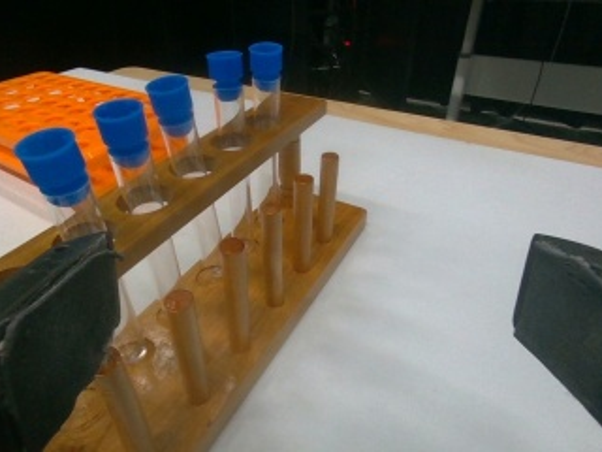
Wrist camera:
(1) How wide is the blue cap at (49, 153), so I know how far to open the claw?
Solution: roughly 1.4cm
(2) Which would the camera see as farther away: the brown wooden tube rack or the blue cap at (49, 153)?
Solution: the brown wooden tube rack
(3) How long is it, the blue cap at (49, 153)?
Solution: roughly 2.2cm
